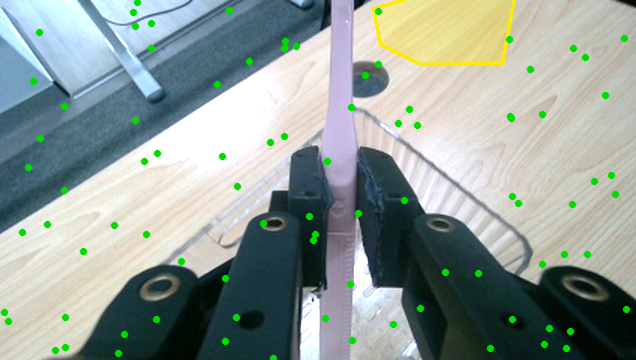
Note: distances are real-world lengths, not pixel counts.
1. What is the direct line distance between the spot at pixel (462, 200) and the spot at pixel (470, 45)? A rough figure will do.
25 cm.
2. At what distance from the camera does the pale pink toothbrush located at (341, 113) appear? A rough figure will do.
9 cm.
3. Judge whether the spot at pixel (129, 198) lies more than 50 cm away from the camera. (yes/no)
No.
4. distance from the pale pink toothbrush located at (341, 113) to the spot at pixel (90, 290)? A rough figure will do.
24 cm.
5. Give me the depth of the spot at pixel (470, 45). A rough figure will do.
32 cm.
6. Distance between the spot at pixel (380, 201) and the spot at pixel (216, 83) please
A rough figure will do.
126 cm.
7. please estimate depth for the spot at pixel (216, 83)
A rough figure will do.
122 cm.
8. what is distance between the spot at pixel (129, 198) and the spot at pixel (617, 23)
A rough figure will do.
48 cm.
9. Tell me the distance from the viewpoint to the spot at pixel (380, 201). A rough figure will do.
8 cm.
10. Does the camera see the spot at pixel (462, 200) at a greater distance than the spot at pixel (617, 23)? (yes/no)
No.
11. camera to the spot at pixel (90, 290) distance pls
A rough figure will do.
24 cm.
